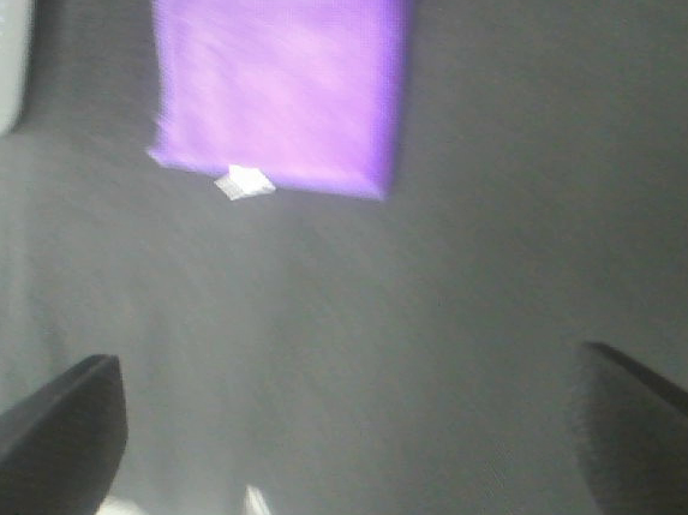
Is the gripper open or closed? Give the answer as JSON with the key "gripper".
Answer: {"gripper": "open"}
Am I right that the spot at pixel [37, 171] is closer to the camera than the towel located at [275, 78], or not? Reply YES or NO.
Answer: NO
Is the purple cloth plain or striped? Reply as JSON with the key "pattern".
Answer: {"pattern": "plain"}
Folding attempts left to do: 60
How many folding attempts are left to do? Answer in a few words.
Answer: 60 folding attempts
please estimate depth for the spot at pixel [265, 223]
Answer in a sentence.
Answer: The spot at pixel [265, 223] lies at roughly 15.8 inches from the camera.
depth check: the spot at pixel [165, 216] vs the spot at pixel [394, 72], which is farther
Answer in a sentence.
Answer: Of the spot at pixel [165, 216] and the spot at pixel [394, 72], the one with the larger depth is the spot at pixel [165, 216].
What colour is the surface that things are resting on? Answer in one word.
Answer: Grey
